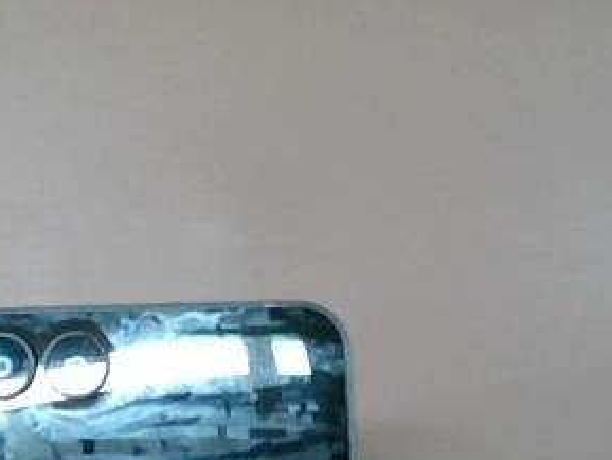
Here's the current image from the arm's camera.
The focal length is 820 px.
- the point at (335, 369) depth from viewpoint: 6.2 inches
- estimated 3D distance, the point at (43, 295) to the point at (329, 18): 7.0 inches
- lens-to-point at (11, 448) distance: 5.7 inches
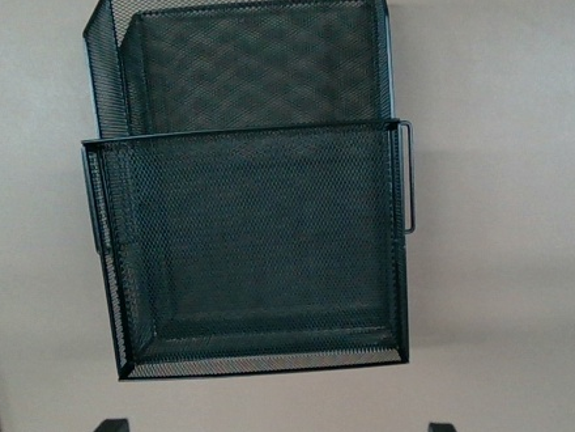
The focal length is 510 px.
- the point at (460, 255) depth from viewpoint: 21.6 inches
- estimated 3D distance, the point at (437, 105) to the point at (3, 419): 24.2 inches
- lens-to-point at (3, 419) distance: 23.7 inches
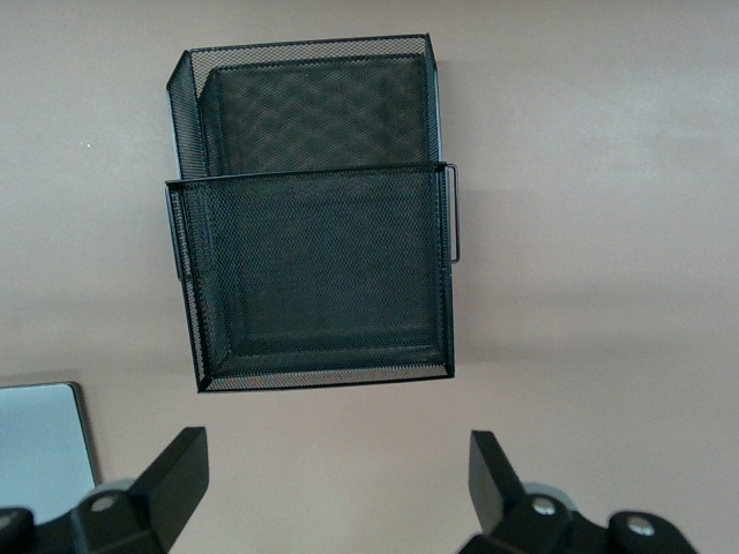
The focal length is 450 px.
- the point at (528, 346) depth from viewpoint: 22.6 inches
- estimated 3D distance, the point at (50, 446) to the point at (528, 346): 25.6 inches
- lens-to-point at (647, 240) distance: 21.6 inches
